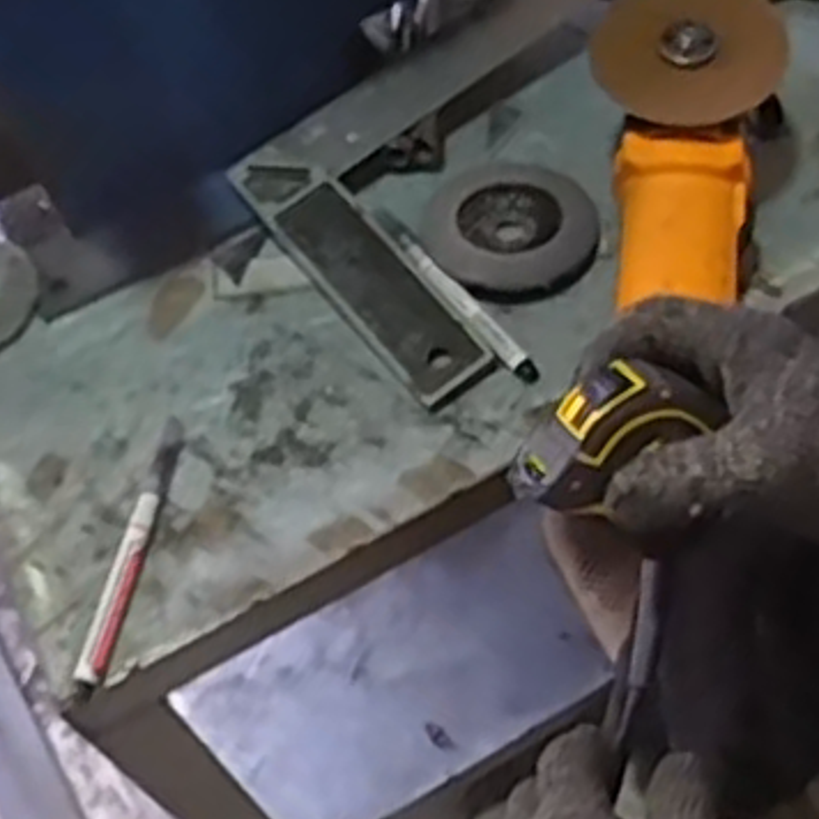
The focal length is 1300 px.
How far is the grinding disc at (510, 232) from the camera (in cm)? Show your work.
Endpoints: (419, 230), (600, 230)
Actual size ~ 9.9 cm
Apparent size = 600 - 419 = 181 px
Distance = focal length * actual size / apparent size = 1300 * 9.9 / 181 = 71.1 cm
